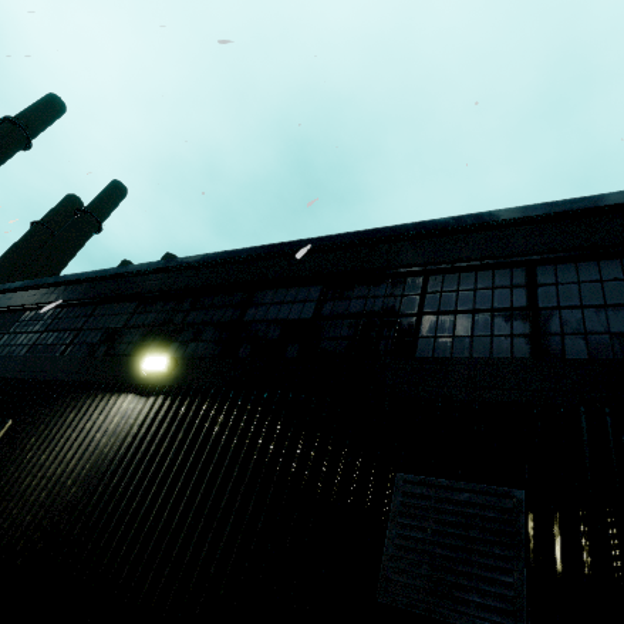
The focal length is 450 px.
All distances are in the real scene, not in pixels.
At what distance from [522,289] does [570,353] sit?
0.99m

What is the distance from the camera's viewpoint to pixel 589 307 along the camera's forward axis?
191 inches

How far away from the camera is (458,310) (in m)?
5.45

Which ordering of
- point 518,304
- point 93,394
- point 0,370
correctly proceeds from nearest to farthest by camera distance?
point 518,304 → point 93,394 → point 0,370

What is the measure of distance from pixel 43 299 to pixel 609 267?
10481 mm

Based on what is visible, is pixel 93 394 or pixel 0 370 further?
pixel 0 370

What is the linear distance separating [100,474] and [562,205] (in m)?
6.48

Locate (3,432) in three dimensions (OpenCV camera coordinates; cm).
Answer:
(-492, 193, 695)

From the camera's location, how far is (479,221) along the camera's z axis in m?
5.96

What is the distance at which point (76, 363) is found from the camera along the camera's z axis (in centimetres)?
755

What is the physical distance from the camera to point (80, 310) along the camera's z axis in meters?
9.16

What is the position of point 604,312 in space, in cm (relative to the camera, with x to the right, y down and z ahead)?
(288, -1, 476)

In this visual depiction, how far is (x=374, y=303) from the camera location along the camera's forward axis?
6.05 m

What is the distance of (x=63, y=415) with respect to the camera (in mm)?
6671

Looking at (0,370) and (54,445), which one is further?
(0,370)

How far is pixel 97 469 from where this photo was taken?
5639mm

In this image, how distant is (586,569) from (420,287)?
11.0 feet

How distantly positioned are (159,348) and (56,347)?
2846 millimetres

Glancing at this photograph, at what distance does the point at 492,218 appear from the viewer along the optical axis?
590cm

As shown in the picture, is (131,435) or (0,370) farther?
(0,370)

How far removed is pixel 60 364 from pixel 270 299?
4021mm

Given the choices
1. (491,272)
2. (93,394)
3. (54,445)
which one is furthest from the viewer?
(93,394)

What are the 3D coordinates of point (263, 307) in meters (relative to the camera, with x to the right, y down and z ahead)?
(-0.75, -0.07, 6.88)
